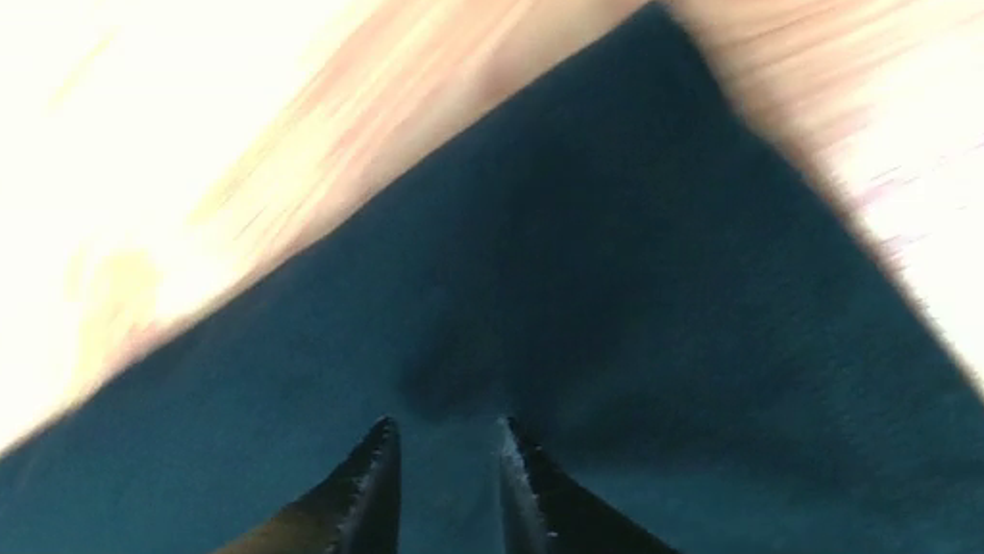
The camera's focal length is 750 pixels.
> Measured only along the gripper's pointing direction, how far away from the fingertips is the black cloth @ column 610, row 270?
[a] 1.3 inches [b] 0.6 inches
b
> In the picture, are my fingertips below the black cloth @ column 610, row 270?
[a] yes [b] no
a
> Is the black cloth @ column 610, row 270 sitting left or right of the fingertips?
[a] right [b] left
a
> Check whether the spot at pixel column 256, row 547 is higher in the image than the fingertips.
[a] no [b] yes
a
